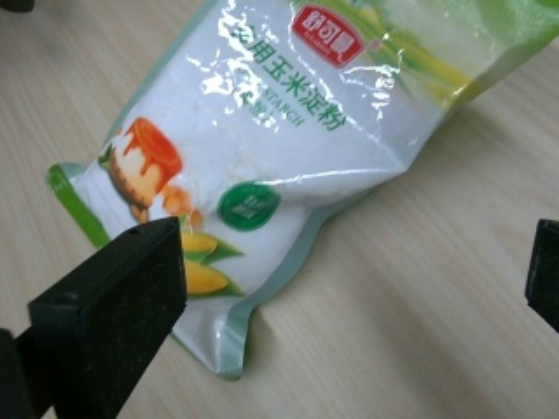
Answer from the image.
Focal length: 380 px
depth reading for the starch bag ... 0.159 m
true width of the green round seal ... 0.023 m
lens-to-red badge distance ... 0.165 m
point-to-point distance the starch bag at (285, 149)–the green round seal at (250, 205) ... 0.027 m
